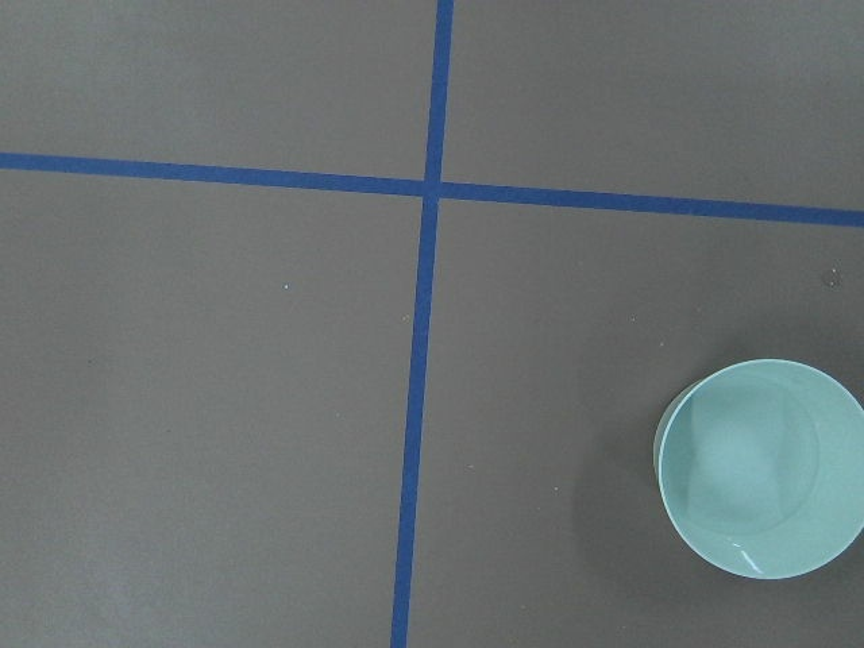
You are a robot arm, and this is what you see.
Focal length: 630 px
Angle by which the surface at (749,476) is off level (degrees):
5 degrees
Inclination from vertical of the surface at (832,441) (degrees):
22 degrees
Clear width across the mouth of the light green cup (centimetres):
11.6 centimeters
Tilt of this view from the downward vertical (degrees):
2 degrees
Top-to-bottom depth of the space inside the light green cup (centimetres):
3.9 centimeters
